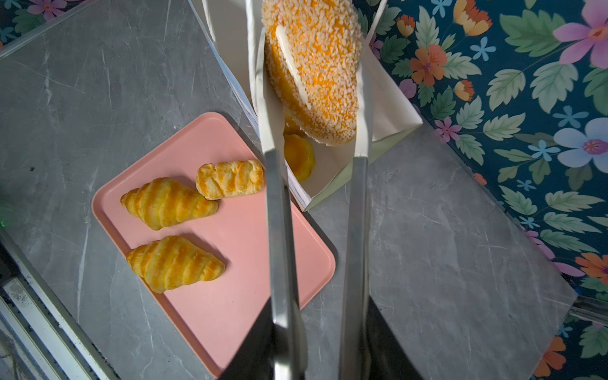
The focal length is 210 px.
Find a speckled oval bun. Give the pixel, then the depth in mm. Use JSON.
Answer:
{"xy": [312, 66], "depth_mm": 99}

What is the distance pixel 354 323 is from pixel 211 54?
536 mm

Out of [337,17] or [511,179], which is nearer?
[337,17]

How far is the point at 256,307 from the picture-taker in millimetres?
379

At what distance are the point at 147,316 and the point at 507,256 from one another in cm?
70.1

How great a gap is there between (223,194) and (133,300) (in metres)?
0.226

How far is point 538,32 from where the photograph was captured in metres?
0.277

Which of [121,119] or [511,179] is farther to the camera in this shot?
[511,179]

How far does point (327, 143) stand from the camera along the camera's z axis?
11.9cm

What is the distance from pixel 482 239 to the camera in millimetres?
453

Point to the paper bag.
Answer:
[388,112]

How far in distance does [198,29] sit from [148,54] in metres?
0.110

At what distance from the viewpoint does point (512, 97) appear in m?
0.345

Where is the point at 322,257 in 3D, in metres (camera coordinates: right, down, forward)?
(0.009, 0.133, 0.405)

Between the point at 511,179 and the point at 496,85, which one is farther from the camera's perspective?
the point at 511,179

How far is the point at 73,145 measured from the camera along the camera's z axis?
15.30 inches

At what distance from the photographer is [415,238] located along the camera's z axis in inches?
17.17

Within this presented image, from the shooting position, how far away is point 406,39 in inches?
16.43

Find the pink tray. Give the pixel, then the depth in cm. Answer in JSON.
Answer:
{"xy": [247, 279], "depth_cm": 38.5}

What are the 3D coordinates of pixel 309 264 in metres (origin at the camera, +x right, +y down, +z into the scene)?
(-0.016, 0.142, 0.400)
